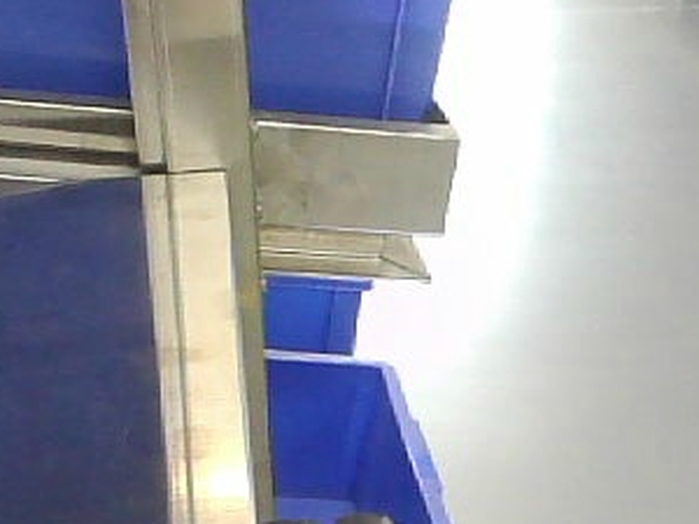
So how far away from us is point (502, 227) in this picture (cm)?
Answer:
249.9 centimeters from the camera.
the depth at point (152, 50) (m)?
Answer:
Somewhere near 0.622 meters.
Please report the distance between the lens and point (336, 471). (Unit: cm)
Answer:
129.3 centimeters.
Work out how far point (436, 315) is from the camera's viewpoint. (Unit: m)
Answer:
It's 2.134 meters away.
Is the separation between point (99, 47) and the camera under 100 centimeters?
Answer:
yes
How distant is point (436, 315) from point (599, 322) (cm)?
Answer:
It comes to 29.4 centimeters.
